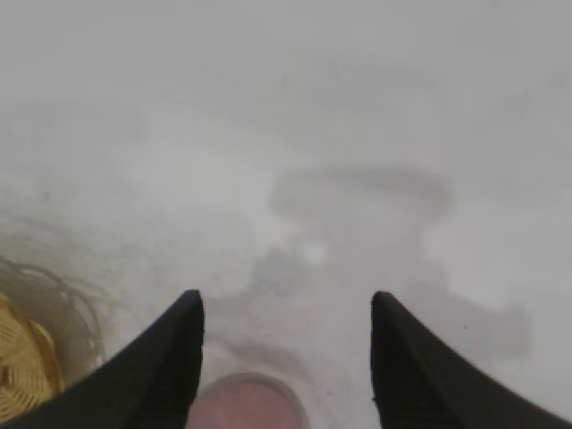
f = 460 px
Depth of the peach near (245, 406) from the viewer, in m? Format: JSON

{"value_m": 0.212}

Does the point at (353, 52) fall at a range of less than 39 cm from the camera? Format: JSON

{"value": true}

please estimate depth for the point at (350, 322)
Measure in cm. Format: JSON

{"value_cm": 20.9}

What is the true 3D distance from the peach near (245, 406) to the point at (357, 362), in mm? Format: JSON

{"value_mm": 55}

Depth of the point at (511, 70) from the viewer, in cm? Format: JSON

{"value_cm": 20.8}

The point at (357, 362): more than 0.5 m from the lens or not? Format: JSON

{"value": false}

